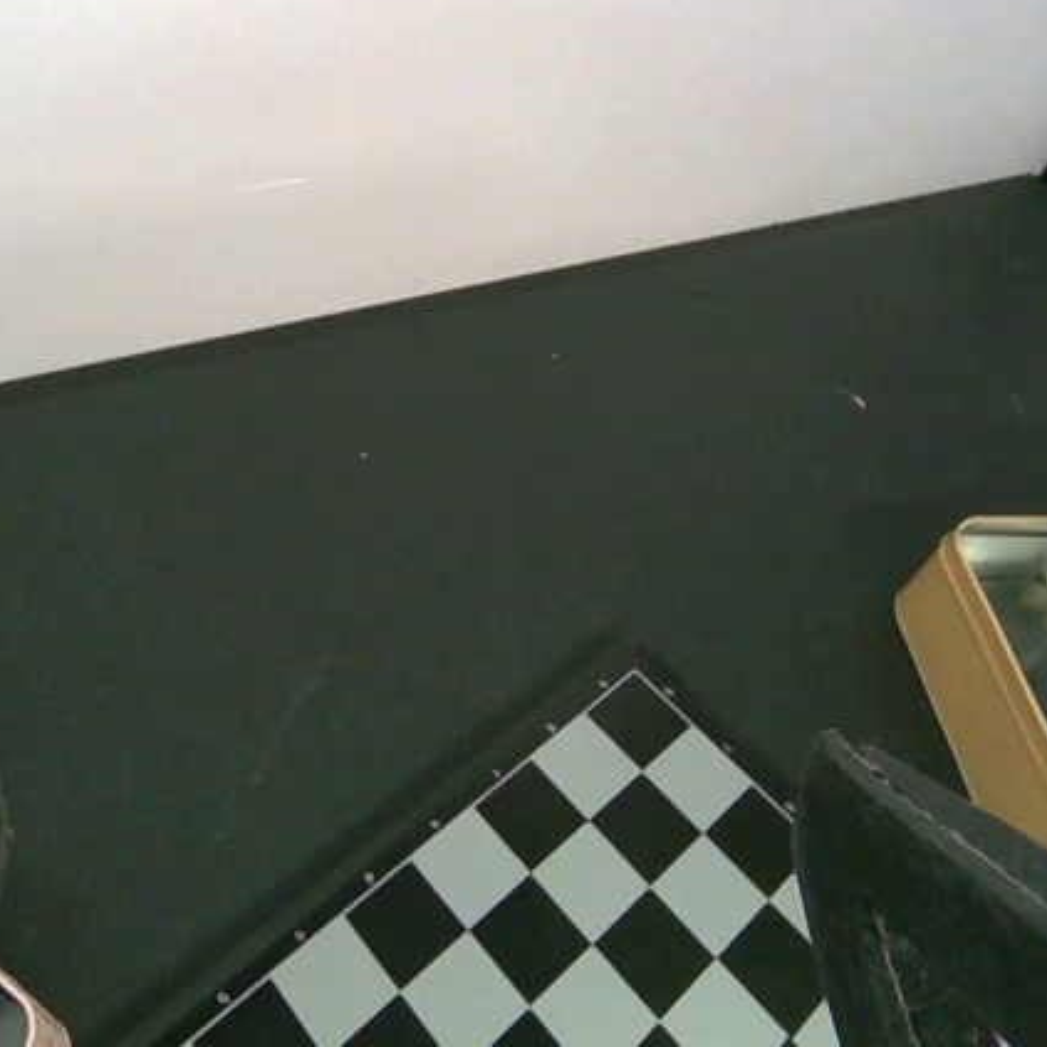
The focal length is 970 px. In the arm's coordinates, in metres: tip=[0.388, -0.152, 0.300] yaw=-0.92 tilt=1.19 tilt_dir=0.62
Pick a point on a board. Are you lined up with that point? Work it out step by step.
Board: at (592, 912)
Going straight down, the gripper lands: below the image
Offset right in the image ≈ 0.086 m
Offset up in the image ≈ 0.077 m
Image right, in the arm's axes = (cos(yaw), sin(yaw)) = (cos(-0.92), sin(-0.92)) = (0.606, -0.796)
Image up, in the arm's axes = (-sin(yaw), cos(yaw)) = (0.796, 0.606)
Move = offset right × image right + offset up × image up = 0.086 × (0.606, -0.796) + 0.077 × (0.796, 0.606) = (0.113, -0.022) m
Goal = tip + move = (0.388, -0.152) + (0.113, -0.022) = (0.501, -0.174) m
Length of the move = √(0.113² + (-0.022)²) = 0.115 m
Lined up (within 0.02 m)? 0.115 ≥ 0.02, so no
